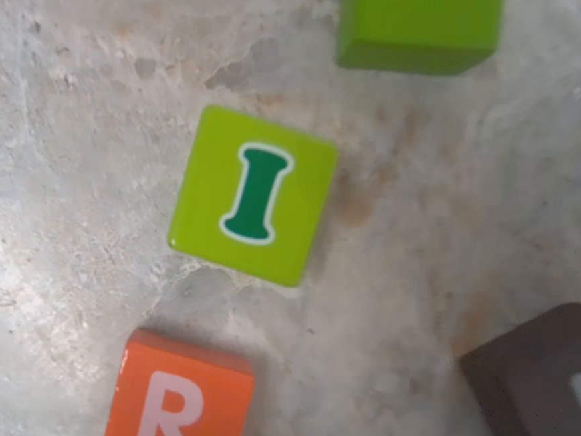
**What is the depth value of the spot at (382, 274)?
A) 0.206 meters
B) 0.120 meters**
B) 0.120 meters

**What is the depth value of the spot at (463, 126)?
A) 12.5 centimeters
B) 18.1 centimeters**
A) 12.5 centimeters

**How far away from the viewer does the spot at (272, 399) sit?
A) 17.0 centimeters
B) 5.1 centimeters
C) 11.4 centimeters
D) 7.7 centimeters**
C) 11.4 centimeters

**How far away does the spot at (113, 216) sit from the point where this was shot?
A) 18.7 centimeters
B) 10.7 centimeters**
B) 10.7 centimeters

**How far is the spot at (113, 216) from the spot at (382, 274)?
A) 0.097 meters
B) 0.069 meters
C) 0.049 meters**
B) 0.069 meters

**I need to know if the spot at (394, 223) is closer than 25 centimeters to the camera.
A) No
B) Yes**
B) Yes

